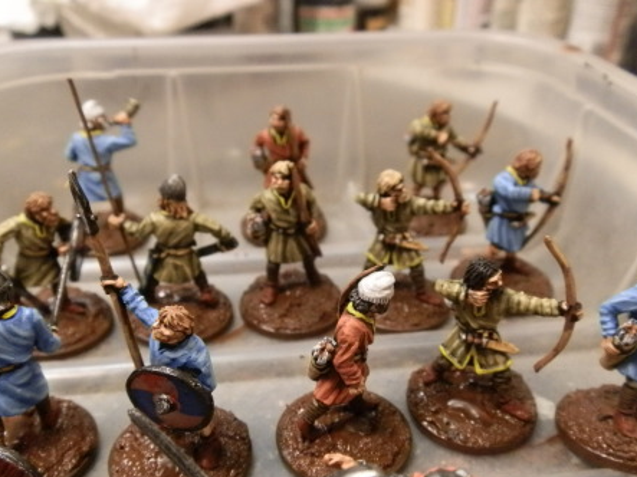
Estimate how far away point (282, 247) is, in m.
0.129
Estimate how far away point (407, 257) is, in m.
0.131
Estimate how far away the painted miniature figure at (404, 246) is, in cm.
14.4
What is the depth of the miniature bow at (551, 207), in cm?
14.3
